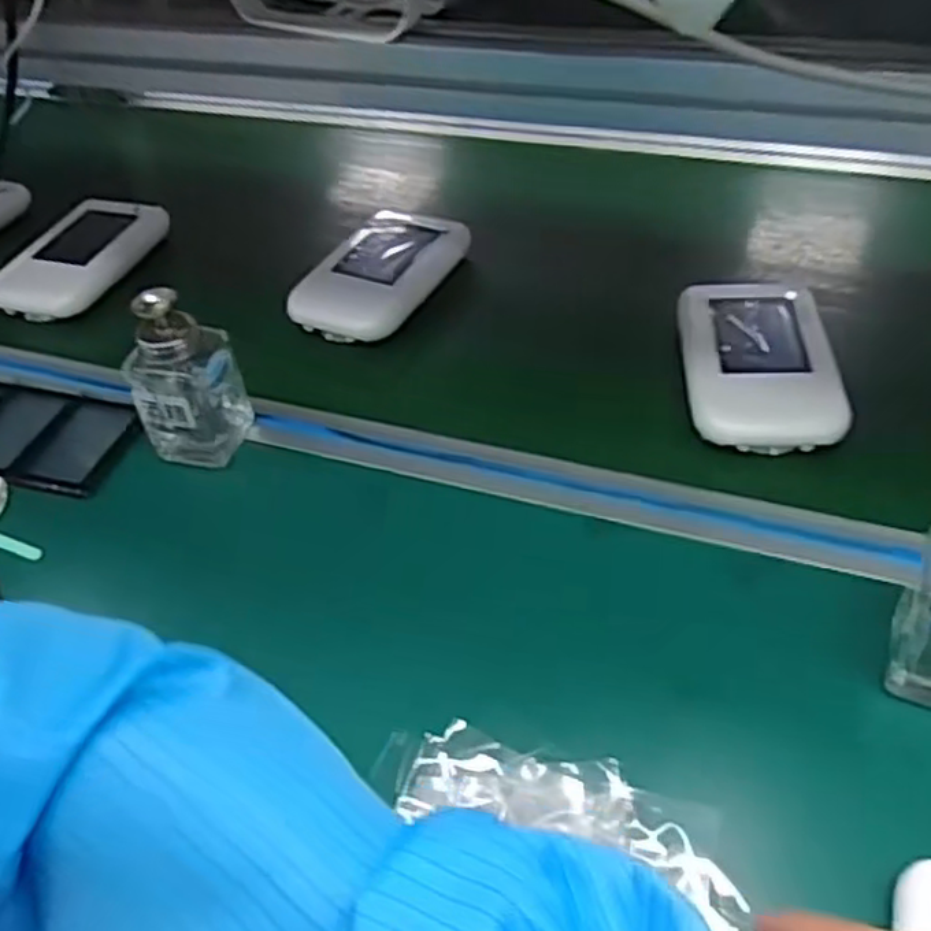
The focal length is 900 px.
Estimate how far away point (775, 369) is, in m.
0.60
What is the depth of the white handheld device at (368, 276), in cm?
73.1
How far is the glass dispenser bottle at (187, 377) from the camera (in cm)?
58.8
